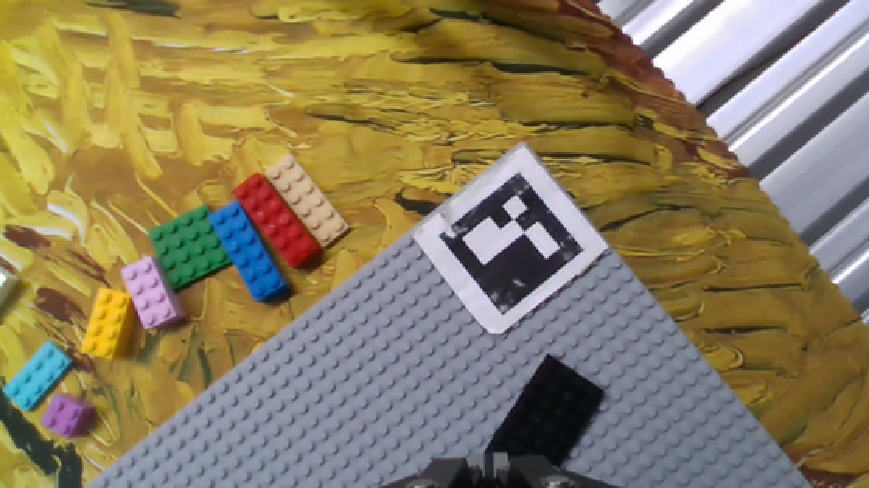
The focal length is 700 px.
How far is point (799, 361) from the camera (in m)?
0.327
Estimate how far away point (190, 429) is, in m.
0.332
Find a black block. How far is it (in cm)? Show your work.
Location: (543, 412)
Endpoints: (516, 402), (577, 441)
Size in the image = √((577 − 516)² + (441 − 402)²) = 72 px
Actual size ≈ 3.3 cm
Depth = focal length × actual size / size in the image = 700 × 3.3 / 72 = 32.1 cm
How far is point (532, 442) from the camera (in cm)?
32.3
